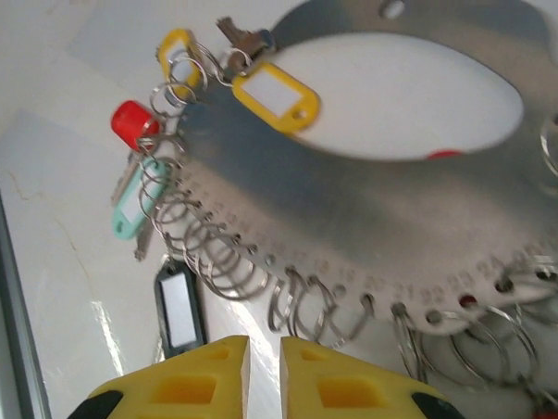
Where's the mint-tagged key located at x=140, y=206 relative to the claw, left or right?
left
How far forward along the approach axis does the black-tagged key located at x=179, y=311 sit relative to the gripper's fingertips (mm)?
56
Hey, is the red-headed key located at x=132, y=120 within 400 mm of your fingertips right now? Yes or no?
Yes.
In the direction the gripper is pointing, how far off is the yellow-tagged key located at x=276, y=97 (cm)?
9.8
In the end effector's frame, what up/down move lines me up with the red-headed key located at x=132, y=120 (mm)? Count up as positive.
31
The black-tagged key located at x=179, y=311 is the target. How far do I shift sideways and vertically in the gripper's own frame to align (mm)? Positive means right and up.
-37, -34
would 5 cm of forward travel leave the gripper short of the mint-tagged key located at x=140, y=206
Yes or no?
Yes.
